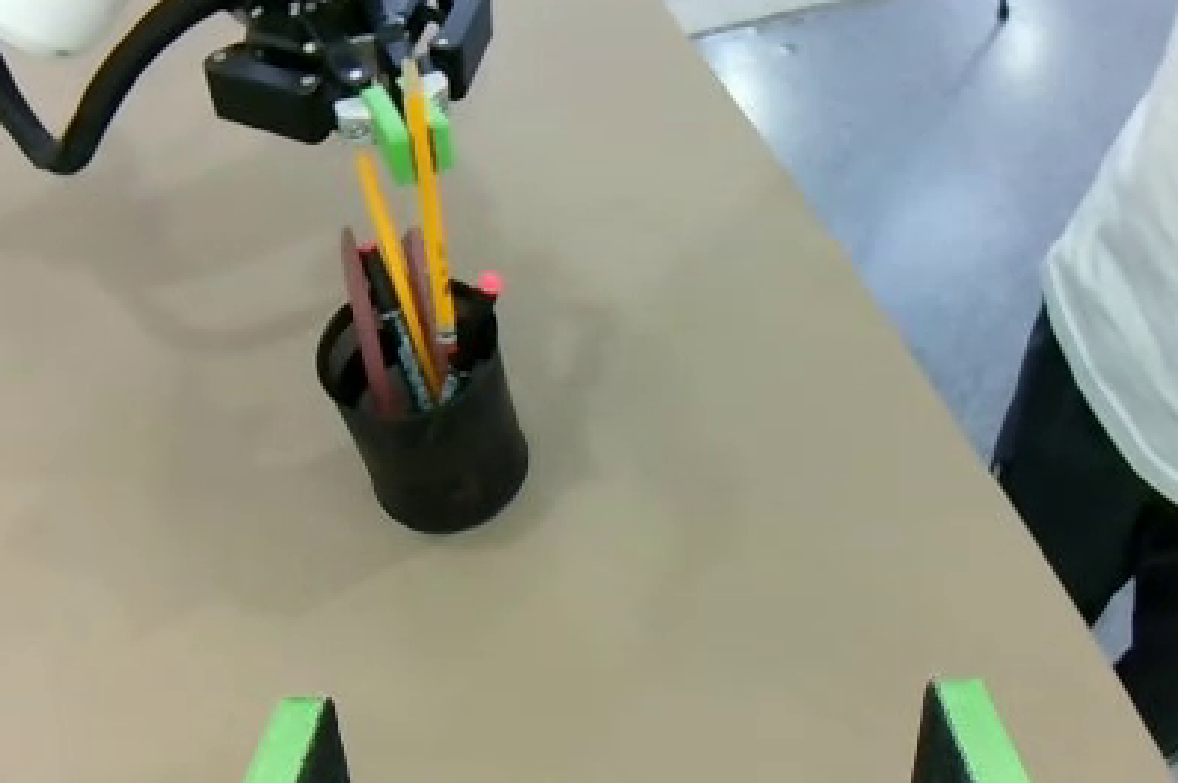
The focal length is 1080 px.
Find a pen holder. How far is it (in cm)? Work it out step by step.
Location: (446, 470)
Edges: (351, 432), (509, 393)
Span in the image = sqrt((509 - 351)^2 + (432 - 393)^2) = 163 px
True span ≈ 7.4 cm
Depth = focal length * true span / span in the image = 1080 * 7.4 / 163 = 49.0 cm
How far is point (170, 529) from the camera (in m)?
0.539
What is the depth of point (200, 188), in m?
0.701
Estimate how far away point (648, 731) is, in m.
0.460
